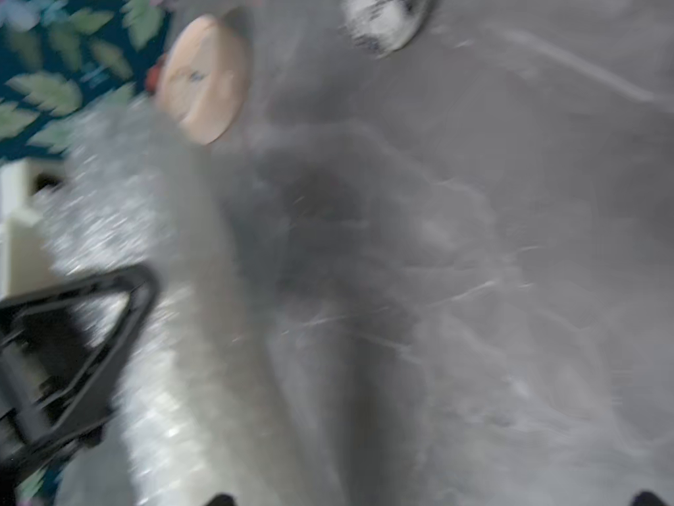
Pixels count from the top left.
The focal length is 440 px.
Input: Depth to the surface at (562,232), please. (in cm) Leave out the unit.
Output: 22.0
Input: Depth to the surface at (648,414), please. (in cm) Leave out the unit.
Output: 17.4
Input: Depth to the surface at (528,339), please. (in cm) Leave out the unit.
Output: 22.3
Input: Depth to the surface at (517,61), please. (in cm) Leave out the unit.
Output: 26.3
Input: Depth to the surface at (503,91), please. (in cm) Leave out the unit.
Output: 26.6
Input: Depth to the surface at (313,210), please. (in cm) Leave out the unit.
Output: 38.5
